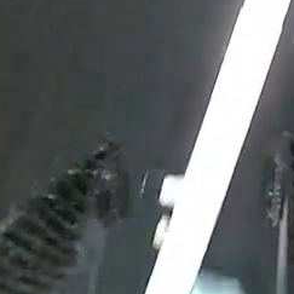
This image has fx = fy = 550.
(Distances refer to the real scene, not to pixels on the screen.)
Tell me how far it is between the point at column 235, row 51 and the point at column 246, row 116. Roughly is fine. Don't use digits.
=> two centimetres
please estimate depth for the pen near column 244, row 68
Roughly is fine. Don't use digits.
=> fourteen centimetres
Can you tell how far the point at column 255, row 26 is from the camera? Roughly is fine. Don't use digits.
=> fourteen centimetres
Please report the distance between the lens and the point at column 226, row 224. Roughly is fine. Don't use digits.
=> sixteen centimetres
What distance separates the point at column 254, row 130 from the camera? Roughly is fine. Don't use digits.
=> sixteen centimetres
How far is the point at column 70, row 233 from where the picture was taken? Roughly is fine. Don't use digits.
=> ten centimetres
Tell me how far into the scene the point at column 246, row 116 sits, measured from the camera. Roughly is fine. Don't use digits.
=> fifteen centimetres
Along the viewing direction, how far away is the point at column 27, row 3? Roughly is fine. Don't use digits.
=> fifteen centimetres
